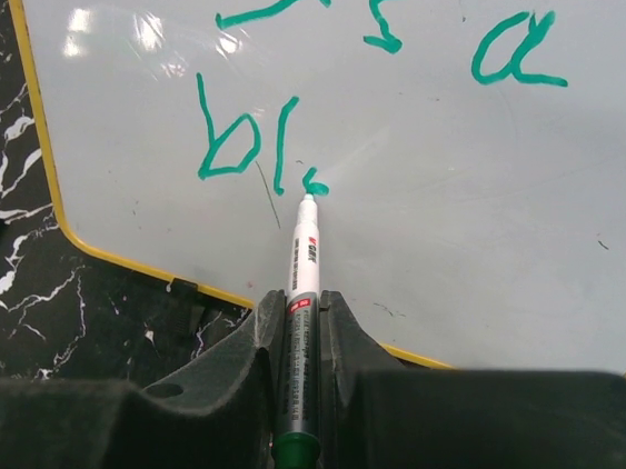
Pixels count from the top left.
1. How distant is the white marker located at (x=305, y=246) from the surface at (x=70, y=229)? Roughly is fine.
Approximately 16 cm
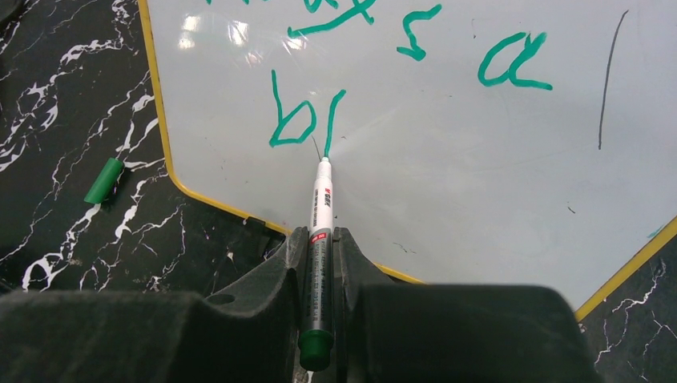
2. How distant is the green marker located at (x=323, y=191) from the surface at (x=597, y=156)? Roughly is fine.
Approximately 13 cm
